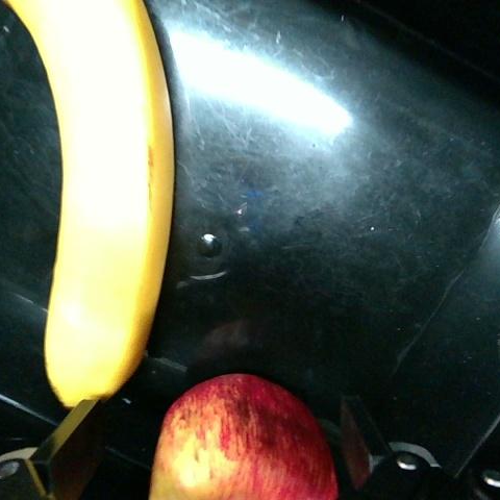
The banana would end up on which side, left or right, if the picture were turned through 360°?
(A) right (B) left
(B)
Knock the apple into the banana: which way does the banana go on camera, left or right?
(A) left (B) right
(A)
